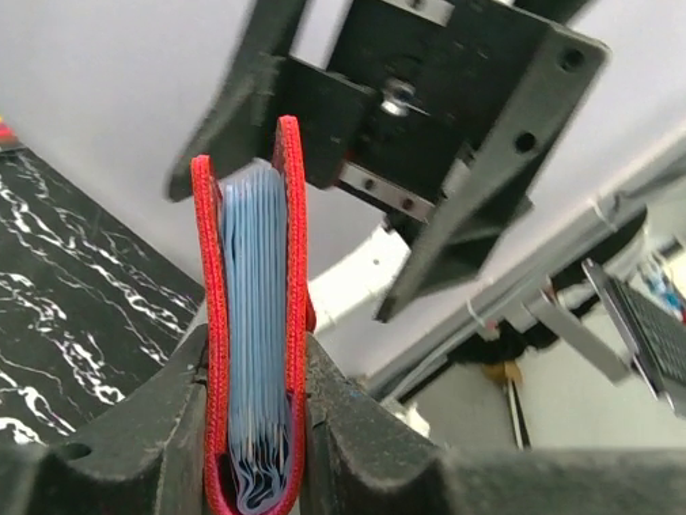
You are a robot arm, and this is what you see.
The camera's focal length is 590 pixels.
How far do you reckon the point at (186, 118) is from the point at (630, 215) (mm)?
576 mm

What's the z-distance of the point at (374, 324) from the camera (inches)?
35.5 in

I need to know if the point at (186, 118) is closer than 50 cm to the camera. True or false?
false

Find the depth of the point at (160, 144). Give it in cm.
80.2 cm

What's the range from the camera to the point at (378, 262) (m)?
0.614 m

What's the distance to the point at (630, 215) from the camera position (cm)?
76.1 cm

